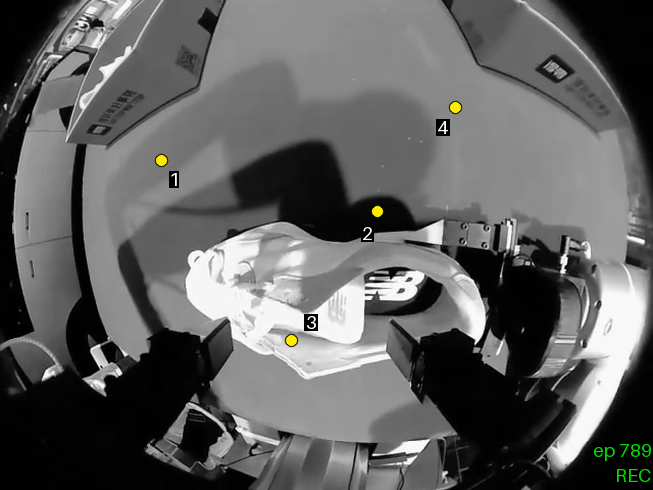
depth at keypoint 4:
0.168 metres
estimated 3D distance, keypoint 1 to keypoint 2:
0.328 metres
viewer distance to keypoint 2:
0.209 metres
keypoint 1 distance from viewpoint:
0.257 metres
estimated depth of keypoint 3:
0.148 metres
